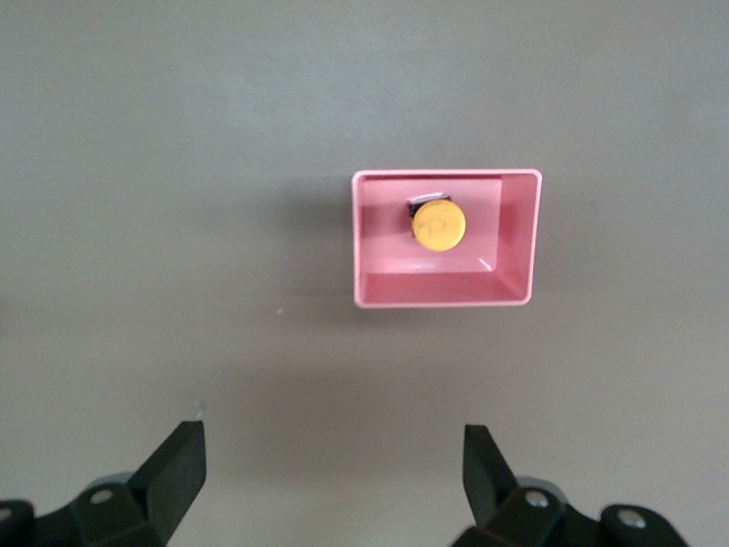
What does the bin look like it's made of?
It looks like smooth, slightly glossy plastic.
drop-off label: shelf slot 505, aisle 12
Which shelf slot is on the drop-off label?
It's shelf slot 505.
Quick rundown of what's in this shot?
A pink rectangular bin holding an item with a round yellow top sits on a plain grey surface, with two black gripper fingers at the bottom edge.
Compute the depth of the tray at column 377, row 245 in camera coordinates. Report lengths in inches. Use a full sentence.
The tray at column 377, row 245 sits 16.3 in from the camera.
